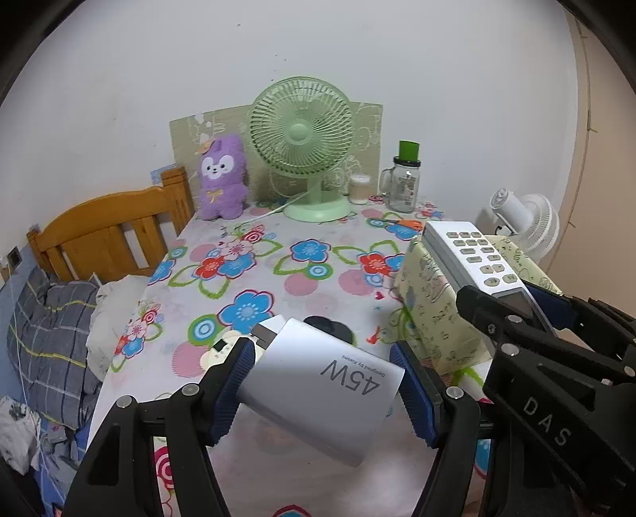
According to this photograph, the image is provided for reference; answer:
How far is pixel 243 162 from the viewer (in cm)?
54.5

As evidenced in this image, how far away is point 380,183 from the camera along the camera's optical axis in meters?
0.684

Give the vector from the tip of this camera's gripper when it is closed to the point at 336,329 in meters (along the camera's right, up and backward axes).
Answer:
(0.020, -0.030, -0.172)

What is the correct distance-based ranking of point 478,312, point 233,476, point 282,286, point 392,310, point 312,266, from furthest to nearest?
point 312,266
point 282,286
point 392,310
point 233,476
point 478,312

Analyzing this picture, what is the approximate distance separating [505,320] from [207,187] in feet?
2.043

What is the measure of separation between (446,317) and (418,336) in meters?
0.081

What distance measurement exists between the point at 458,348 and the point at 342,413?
18.0 centimetres

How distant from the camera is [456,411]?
0.061 meters

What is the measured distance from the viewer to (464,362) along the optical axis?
220 mm

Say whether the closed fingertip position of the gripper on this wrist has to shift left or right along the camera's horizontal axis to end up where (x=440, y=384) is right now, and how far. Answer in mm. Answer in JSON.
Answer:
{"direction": "right", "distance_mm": 45}

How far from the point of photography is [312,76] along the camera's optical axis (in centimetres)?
47.1

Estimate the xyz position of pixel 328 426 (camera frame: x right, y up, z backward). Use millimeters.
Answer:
(3, -53, -77)

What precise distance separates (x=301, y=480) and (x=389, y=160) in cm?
74.4

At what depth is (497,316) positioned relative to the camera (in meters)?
0.091

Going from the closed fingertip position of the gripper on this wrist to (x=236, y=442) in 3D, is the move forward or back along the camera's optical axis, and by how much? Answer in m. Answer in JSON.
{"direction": "forward", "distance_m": 0.060}

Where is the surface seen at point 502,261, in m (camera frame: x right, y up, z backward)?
(0.119, 0.011, -0.128)

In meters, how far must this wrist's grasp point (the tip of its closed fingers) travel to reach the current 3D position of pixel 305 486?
0.155

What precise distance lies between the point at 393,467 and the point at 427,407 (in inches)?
6.72

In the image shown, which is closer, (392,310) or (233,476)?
(233,476)

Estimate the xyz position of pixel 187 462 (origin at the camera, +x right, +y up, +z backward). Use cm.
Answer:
(-3.4, -4.7, -4.2)

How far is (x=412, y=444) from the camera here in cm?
18.6

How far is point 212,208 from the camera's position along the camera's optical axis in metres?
0.552

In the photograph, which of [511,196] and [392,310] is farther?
[511,196]

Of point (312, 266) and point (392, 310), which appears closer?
point (392, 310)

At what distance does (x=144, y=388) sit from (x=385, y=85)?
81.9 cm

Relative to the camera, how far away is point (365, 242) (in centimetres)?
47.6

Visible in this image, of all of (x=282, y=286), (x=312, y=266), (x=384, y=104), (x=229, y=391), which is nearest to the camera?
(x=229, y=391)
